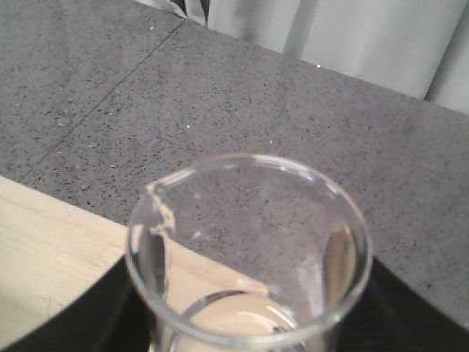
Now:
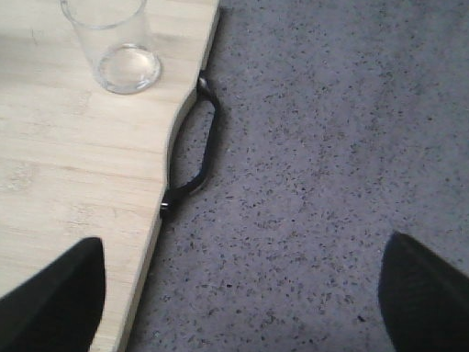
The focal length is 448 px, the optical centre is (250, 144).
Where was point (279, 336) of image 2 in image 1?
out of view
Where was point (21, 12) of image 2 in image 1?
[46, 268]
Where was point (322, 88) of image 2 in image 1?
out of view
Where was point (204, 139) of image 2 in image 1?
out of view
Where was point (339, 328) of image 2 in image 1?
out of view
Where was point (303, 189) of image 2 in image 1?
out of view
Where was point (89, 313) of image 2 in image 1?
on the gripper
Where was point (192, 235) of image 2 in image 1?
out of view
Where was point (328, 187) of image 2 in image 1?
out of view
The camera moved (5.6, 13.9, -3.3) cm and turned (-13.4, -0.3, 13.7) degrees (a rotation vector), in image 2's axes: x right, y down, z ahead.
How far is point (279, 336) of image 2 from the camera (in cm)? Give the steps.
In image 1: out of view, so can't triangulate
Estimated depth ≈ 23.4 cm
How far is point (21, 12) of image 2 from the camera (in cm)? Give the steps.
In image 1: (46, 268)
Lens distortion: small
With the camera's turn undone = (46, 268) rotated by (13.4, 0.3, -13.7) degrees = (80, 203)
Parallax in y = 203 − 12 = 191 px
Pixels from centre = 203 − 144 = 59 px
Depth = (focal length × move down − pixels from centre × move ahead) / parallax = (448 × 13.9 − 59 × (-3.3)) / 191 = (6227.2 − (-194.7)) / 191 = 6421.9 / 191 = 33.6 cm
